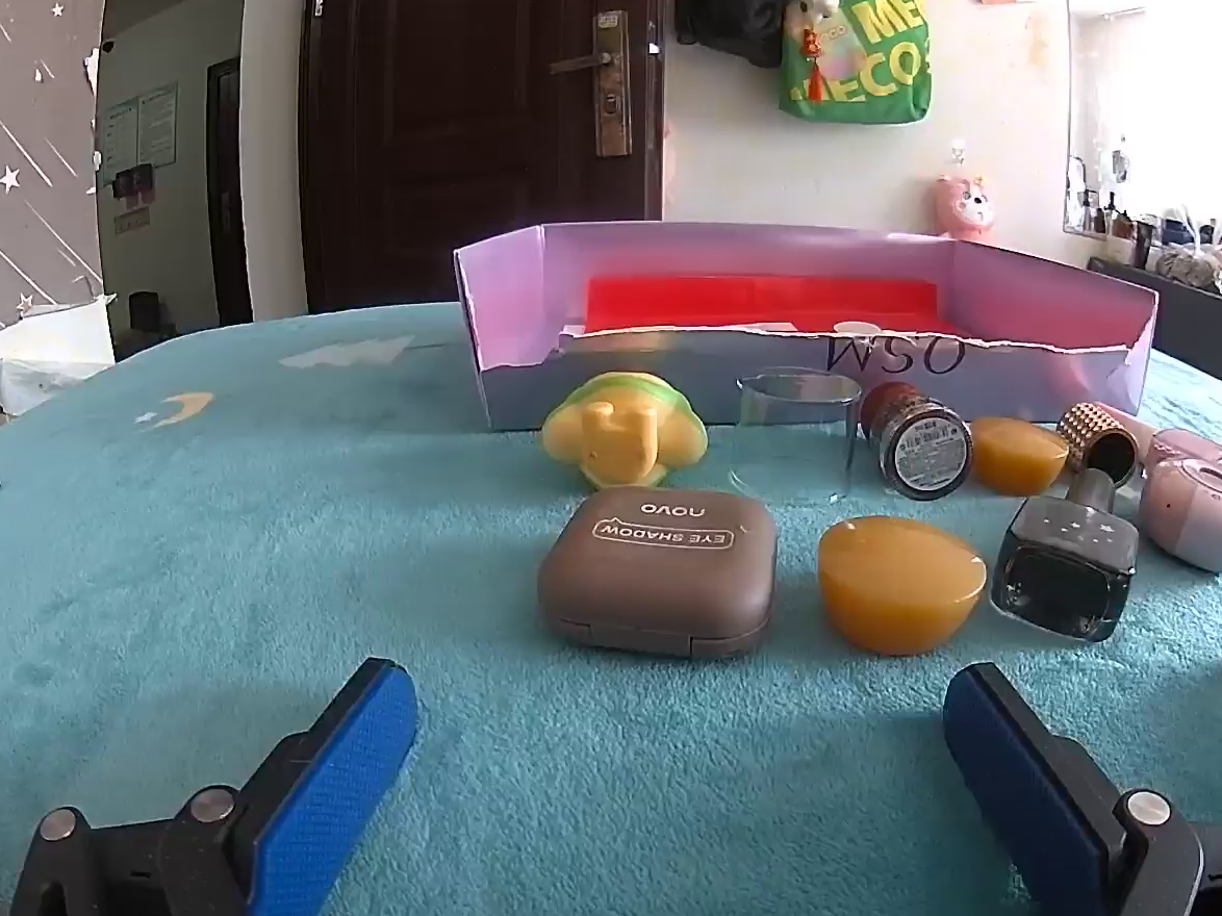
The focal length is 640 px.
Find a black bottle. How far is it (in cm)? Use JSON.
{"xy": [1066, 560], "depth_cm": 12.2}
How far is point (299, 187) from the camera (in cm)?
113.2
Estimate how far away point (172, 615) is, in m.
0.12
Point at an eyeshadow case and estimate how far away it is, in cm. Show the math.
Pixel: (650, 569)
Edge pixels: (542, 564), (773, 579)
Apparent size = sqrt((773 - 542)^2 + (579 - 564)^2) = 231 px
True size: about 4.6 cm
Distance = focal length * true size / apparent size = 640 * 4.6 / 231 = 12.7 cm
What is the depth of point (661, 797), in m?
0.09
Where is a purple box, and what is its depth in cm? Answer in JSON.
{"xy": [1032, 358], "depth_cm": 22.9}
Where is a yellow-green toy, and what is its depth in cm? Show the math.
Pixel: (627, 429)
Edge pixels: (575, 465), (682, 396)
Apparent size = sqrt((682 - 575)^2 + (465 - 396)^2) = 127 px
True size: about 3.7 cm
Distance = focal length * true size / apparent size = 640 * 3.7 / 127 = 18.6 cm
